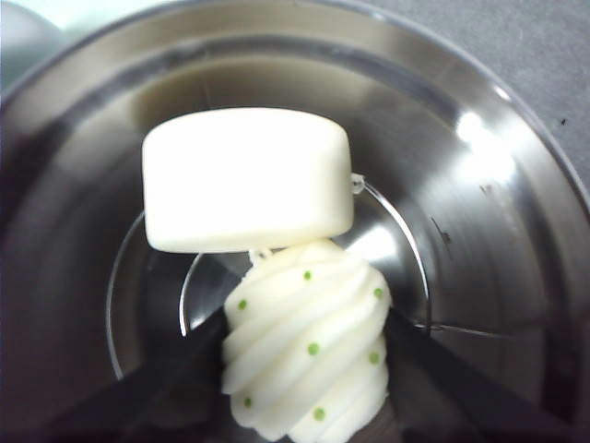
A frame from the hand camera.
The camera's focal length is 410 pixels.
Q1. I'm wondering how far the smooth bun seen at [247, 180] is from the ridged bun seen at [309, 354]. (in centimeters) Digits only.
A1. 4.4

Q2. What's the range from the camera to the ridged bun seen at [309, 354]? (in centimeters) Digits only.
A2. 9.7

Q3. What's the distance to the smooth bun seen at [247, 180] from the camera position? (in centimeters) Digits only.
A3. 10.2

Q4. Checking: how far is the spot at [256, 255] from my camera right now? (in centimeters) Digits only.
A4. 11.5

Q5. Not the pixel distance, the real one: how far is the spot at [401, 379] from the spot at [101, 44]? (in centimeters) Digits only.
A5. 10.4

